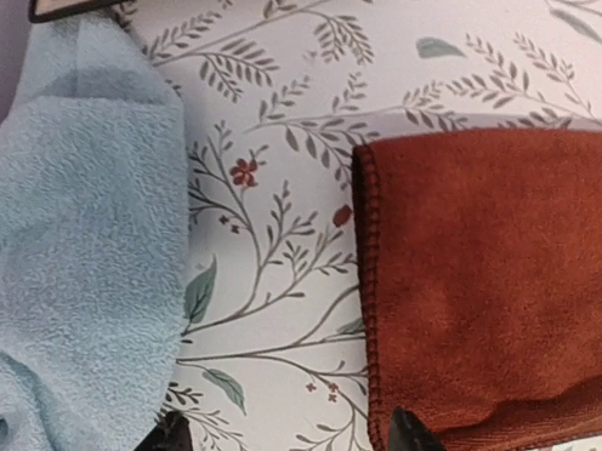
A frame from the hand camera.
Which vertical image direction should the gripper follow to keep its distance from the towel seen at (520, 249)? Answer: Down.
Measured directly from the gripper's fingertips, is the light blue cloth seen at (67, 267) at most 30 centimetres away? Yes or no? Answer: Yes.
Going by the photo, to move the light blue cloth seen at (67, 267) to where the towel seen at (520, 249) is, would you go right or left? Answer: Right.
